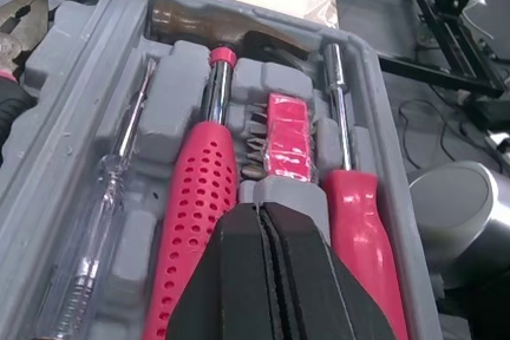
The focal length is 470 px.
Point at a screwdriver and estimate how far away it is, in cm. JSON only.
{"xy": [357, 231], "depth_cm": 14.8}
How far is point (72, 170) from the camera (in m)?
0.142
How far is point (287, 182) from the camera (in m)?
0.154
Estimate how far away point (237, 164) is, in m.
0.166
